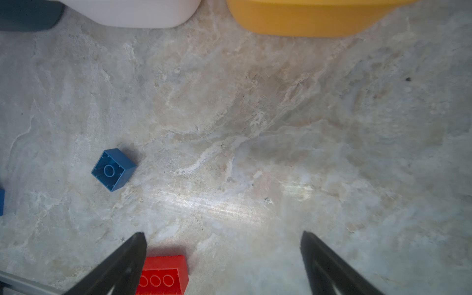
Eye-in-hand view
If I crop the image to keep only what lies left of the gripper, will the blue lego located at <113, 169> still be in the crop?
Yes.

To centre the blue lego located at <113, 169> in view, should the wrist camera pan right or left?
Left.

